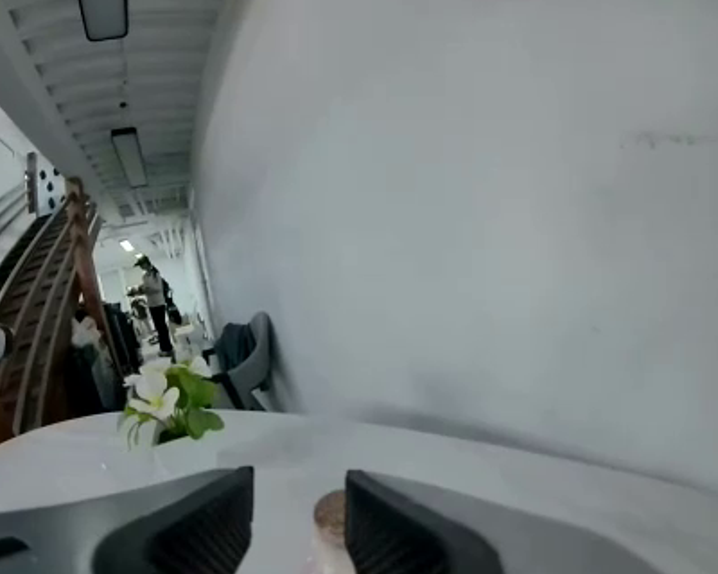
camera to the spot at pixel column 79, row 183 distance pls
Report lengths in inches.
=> Around 72.7 in.
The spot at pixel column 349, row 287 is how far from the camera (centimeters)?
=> Around 63.1 cm.
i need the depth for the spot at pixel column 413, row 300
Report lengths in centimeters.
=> Around 47.6 cm.
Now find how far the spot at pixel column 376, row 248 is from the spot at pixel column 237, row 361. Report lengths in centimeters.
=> Around 98.8 cm.
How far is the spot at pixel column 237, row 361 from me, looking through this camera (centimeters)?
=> Around 118.2 cm.
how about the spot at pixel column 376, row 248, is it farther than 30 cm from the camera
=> Yes.
